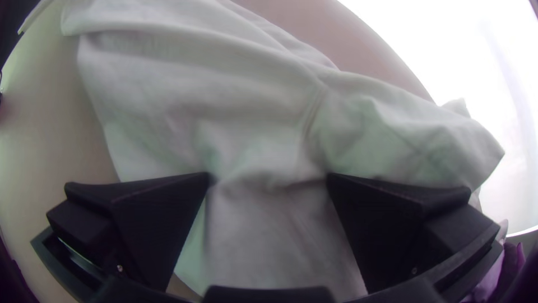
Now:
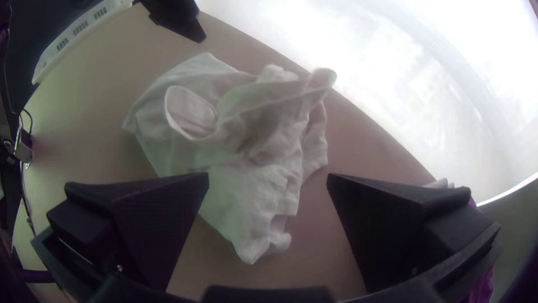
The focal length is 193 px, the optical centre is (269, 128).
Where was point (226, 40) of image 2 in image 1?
out of view
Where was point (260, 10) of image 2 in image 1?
out of view
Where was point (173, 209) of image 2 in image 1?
on the gripper
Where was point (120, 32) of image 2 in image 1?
out of view
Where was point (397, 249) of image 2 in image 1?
on the gripper
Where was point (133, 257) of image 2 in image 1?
on the gripper
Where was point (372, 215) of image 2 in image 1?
on the gripper
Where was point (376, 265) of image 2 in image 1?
on the gripper
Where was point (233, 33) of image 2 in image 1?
out of view
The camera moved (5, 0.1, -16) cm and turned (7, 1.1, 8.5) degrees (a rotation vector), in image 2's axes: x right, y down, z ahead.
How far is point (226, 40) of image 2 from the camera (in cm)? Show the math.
Match in image 1: out of view, so can't triangulate
Estimated depth ≈ 40.5 cm
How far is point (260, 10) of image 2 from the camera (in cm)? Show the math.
Match in image 1: out of view, so can't triangulate
Estimated depth ≈ 50.4 cm
